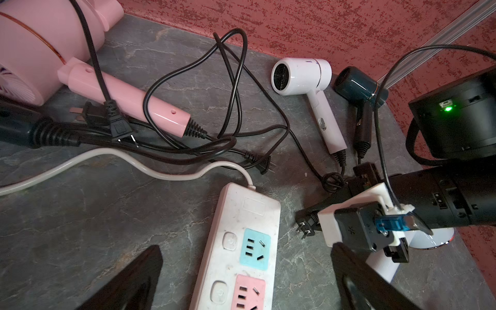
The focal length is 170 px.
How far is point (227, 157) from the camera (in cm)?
26.1
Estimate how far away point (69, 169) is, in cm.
18.0
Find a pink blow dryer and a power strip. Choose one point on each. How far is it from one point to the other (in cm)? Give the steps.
Pink blow dryer: pixel (44, 47), depth ≈ 16.5 cm
Power strip: pixel (235, 281), depth ≈ 17.4 cm
Difference across the image ≈ 28.0 cm
Depth difference = 17.4 - 16.5 = 0.9 cm
Total distance = √(difference across the image² + depth difference²) = √(28.0² + 0.9²) = 28.0 cm
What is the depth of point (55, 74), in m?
0.174
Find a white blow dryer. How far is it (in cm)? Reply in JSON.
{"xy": [300, 75], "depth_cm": 32.8}
